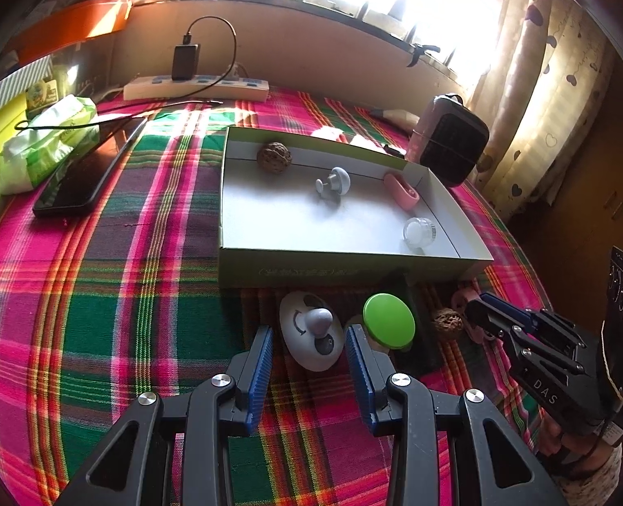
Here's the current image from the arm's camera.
Prompt: distance from camera to the point at <409, 404>? A rough figure will do.
Response: ~62 mm

Prompt: distance from camera to the green round cap seen at <388, 321>? A rough figure will do.
Response: ~125 mm

Prompt: distance from camera to the white egg-shaped gadget seen at <309, 337>? A rough figure will do.
Response: ~114 mm

Prompt: distance from camera to the point at <447, 355>? A rough figure will do.
Response: ~157 mm

